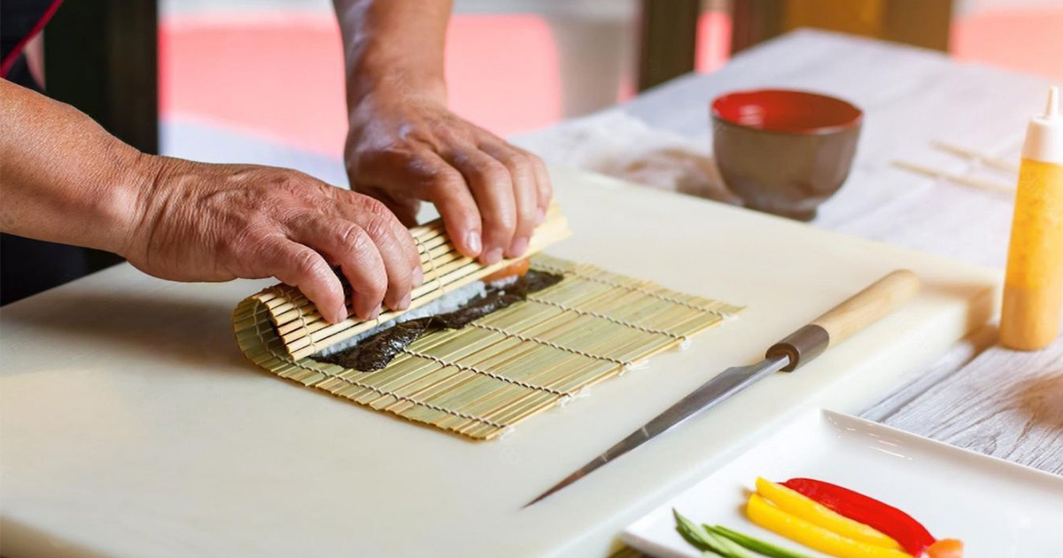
* **the chopstick at (953, 177) depth:** 1.51 m.
* **the ceramic bowl or the chef knife in front:** The chef knife.
* **the bamboo sushi mat length:** 0.28 m.
* **the ceramic bowl physical width:** 0.10 m.
* **the bamboo sushi mat observed depth:** 1.14 m.
